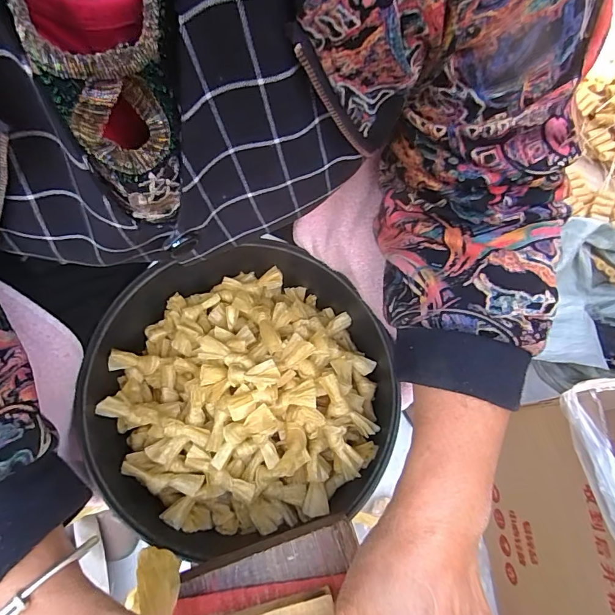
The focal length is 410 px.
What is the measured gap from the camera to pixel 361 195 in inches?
14.31

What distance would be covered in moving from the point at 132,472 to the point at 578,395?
485mm

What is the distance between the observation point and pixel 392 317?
0.28 metres

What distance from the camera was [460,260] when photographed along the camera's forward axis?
10.06 inches

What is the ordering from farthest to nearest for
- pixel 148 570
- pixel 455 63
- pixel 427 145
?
pixel 148 570, pixel 427 145, pixel 455 63

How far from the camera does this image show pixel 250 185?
0.24 metres

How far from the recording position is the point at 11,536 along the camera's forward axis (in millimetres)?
199

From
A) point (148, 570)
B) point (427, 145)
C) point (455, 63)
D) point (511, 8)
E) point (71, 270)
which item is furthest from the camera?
point (71, 270)

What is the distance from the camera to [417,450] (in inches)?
9.37

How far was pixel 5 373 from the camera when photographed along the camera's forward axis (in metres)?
0.25

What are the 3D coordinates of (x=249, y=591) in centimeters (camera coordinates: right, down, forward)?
(-4.0, 19.6, 28.6)

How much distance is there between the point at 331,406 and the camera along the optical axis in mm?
417

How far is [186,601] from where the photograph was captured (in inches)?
10.84

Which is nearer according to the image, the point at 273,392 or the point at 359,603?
the point at 359,603

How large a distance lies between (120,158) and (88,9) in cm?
5.0

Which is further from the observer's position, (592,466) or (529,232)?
(592,466)

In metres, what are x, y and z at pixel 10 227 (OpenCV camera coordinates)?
(-0.154, -0.041, 0.214)

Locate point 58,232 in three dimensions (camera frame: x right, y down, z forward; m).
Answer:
(-0.136, -0.041, 0.226)

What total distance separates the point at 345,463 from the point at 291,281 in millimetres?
223

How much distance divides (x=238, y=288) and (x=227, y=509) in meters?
0.24

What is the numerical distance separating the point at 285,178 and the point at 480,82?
0.11m

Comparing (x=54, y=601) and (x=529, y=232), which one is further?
(x=529, y=232)

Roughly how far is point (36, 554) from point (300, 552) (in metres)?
0.17
